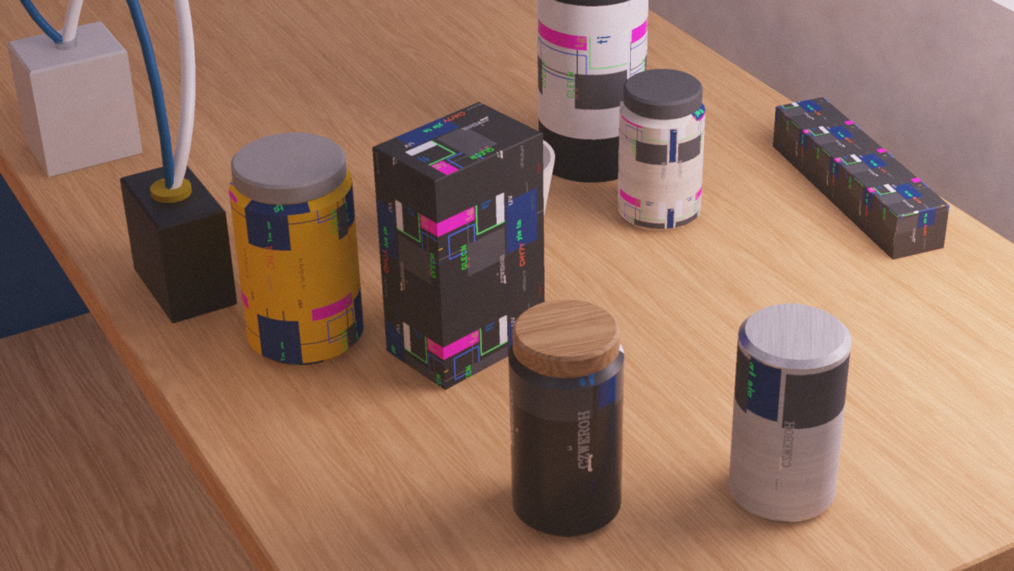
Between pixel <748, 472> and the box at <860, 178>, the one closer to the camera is pixel <748, 472>.
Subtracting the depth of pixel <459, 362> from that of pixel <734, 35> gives 0.53 metres.
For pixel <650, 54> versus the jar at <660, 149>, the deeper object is pixel <650, 54>.
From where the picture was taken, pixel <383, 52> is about 1.64 metres away.
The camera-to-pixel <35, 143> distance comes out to 1.46 metres.
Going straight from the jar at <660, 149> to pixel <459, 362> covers 0.25 metres.
